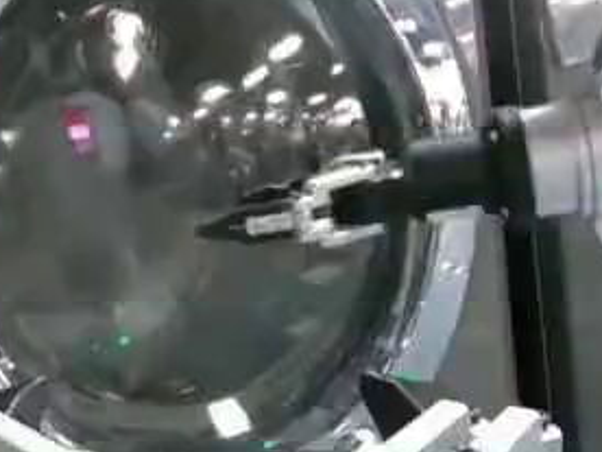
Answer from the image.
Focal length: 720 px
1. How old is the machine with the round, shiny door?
Can't tell from the photo.
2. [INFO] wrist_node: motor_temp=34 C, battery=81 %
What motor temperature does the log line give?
34 C
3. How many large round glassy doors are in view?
Just one.
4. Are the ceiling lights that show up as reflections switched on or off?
The reflected ceiling lights are switched on.
5. So how far is the door located at 134,140 from the surface at 299,169? A rough figure will do.
It comes to 0.15 meters.
